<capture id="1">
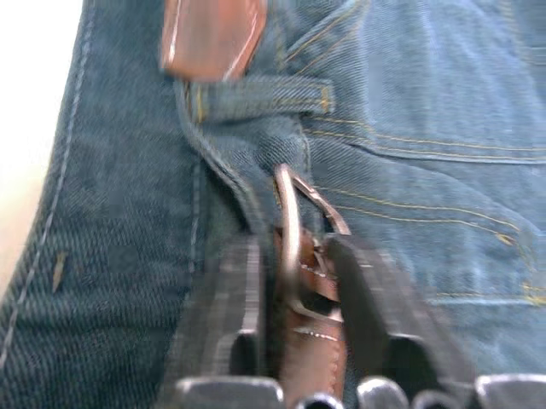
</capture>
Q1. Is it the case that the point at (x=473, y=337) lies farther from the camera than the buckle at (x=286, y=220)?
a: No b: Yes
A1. b

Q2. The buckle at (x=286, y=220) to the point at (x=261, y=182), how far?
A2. 15 mm

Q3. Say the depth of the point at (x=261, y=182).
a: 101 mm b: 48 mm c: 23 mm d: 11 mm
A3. a

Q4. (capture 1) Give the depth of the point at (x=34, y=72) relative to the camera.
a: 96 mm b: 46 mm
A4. a

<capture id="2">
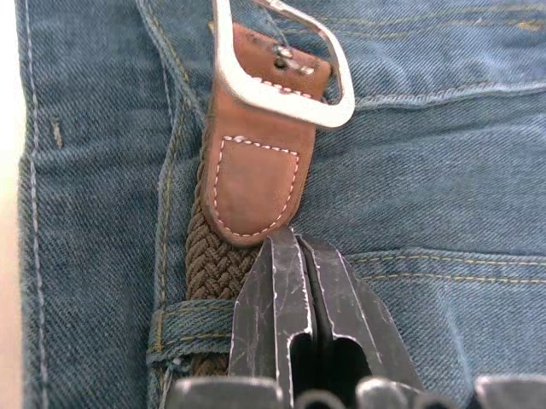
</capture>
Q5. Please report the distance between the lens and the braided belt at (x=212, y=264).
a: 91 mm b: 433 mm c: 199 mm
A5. a

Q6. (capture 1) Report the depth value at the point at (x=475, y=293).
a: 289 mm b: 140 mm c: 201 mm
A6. b

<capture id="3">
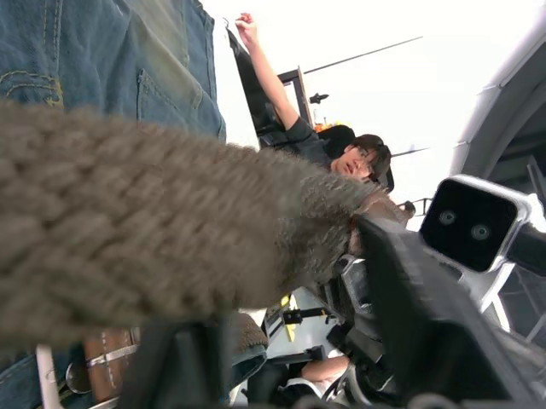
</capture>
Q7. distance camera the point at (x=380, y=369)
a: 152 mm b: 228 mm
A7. a

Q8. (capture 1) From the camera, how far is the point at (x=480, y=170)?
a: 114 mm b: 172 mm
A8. b

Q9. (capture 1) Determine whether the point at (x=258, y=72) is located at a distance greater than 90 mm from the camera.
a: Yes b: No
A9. a

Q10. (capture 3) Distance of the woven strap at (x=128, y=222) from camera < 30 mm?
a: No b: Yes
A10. a

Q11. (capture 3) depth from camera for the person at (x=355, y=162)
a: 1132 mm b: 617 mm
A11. a

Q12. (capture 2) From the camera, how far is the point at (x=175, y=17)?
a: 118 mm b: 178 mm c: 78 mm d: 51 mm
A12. a

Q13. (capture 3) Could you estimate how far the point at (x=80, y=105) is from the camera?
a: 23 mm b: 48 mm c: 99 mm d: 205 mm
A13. d

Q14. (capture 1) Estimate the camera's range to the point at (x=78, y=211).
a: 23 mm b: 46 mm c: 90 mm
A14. c

